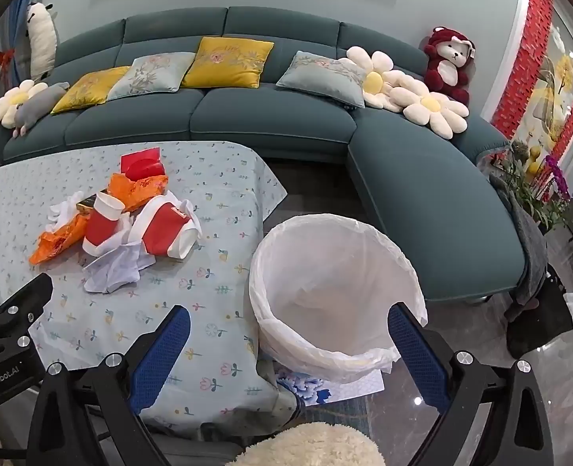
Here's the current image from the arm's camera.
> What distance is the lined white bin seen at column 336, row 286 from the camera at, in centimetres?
48.6
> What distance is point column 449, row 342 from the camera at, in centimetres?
74.0
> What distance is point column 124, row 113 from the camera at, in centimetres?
81.1
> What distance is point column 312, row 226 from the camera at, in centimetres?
39.0
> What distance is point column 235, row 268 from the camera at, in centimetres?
33.2
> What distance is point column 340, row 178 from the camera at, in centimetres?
132.0
